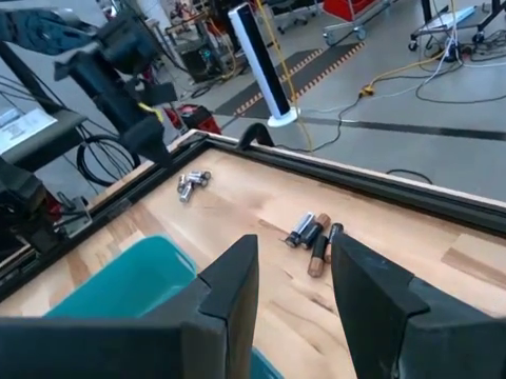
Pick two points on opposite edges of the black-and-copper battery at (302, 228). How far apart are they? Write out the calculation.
Real size ≈ 5.0 cm
Edge pixels: (288, 246), (313, 214)
Size in pixels = √((313 − 288)² + (246 − 214)²) = 41 px
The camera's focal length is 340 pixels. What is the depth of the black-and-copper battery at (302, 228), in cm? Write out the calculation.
Depth = focal length × real size / size in pixels = 340 × 5.0 / 41 = 41.5 cm
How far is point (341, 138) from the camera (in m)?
2.219
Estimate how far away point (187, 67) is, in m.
4.582
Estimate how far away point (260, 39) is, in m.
2.467
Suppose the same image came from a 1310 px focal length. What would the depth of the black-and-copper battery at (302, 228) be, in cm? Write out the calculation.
Depth = focal length × real size / size in pixels = 1310 × 5.0 / 41 = 159.8 cm
